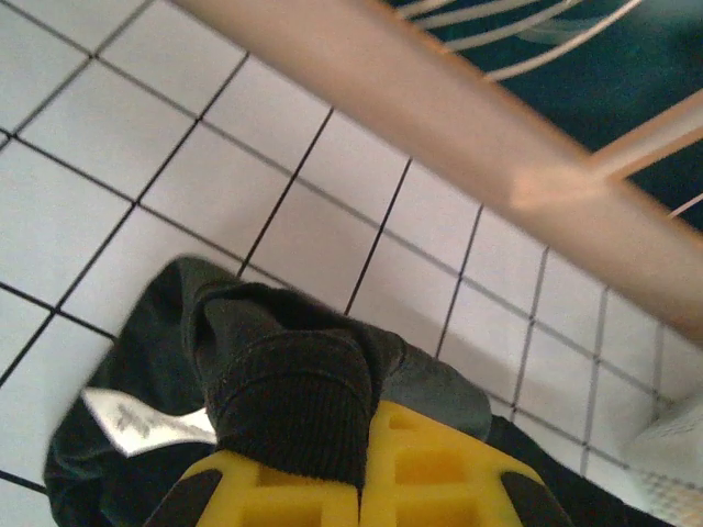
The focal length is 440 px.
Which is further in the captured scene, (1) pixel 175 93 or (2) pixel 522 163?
(2) pixel 522 163

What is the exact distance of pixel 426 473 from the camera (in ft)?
0.236

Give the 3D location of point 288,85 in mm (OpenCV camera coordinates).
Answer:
(-62, -185, 443)

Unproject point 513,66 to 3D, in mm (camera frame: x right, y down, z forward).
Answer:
(142, -173, 372)

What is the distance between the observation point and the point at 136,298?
0.329 metres

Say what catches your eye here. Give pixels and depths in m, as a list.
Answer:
- white label [132,419]: 0.286 m

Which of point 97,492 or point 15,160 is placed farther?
point 15,160

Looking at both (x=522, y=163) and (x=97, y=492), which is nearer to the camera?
(x=97, y=492)

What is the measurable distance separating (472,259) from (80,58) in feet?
1.356

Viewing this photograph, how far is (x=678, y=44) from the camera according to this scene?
1.037 ft

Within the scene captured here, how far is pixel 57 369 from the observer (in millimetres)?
296

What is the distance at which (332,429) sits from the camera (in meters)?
0.070

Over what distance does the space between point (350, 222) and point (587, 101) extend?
0.768ft

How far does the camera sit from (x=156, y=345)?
0.304 m

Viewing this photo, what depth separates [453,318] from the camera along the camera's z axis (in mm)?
437

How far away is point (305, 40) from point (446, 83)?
0.141 m

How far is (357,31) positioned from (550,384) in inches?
15.91

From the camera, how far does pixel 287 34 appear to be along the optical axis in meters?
0.417
